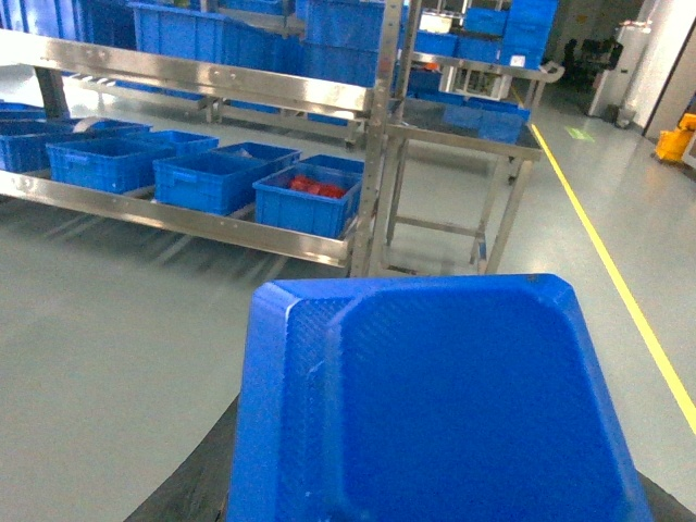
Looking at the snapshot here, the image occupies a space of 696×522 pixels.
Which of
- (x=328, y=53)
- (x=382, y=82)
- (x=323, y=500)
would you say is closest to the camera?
(x=323, y=500)

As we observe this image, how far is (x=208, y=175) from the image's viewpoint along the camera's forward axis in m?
1.678

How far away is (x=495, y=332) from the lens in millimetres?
64

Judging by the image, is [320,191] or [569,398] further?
[320,191]

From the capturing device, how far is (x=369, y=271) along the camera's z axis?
6.125 ft

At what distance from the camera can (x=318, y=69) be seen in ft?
5.972

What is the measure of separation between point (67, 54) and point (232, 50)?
0.542m

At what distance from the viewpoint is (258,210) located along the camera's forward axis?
168.2cm

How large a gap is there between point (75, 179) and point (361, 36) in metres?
1.280

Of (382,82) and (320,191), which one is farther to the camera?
(320,191)

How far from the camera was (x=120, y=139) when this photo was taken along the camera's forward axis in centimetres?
209.7

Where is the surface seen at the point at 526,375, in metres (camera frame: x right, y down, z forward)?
(0.024, 0.015, 0.063)

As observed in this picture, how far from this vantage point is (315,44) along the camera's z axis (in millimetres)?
1783

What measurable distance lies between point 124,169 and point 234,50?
26.20 inches

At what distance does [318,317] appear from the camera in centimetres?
6.8

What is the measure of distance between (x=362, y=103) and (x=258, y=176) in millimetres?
758

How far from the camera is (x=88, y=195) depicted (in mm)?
1757

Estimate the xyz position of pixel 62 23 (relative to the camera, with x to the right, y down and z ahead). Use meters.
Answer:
(-0.986, -0.834, 1.467)

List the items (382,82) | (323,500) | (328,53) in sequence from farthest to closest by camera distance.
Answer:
(328,53) → (382,82) → (323,500)

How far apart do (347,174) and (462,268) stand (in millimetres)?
790

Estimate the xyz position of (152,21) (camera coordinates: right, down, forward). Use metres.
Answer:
(-0.678, -0.834, 1.451)

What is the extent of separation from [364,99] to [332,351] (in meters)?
1.412
